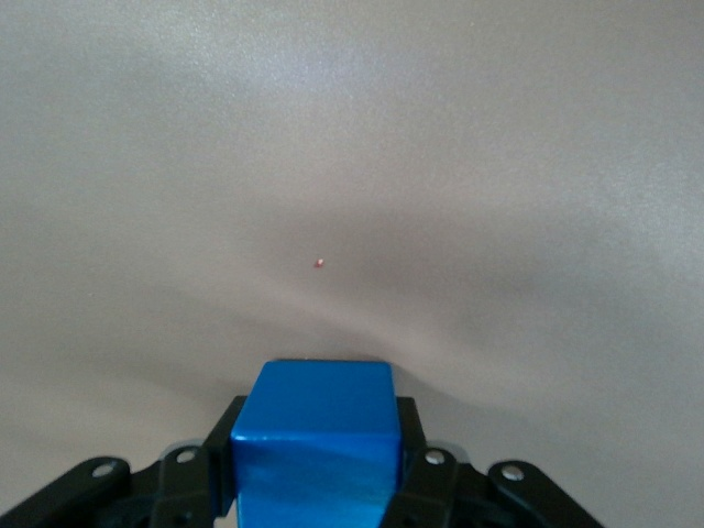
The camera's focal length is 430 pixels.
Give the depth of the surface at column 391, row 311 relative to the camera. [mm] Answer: 165
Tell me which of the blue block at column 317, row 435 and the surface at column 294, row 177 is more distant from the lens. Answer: surface at column 294, row 177
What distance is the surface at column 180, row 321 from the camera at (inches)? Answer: 6.8
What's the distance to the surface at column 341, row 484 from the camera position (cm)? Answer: 12.6
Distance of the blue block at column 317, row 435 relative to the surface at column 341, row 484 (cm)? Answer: 1.7
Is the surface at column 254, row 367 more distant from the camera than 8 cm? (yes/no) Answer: yes
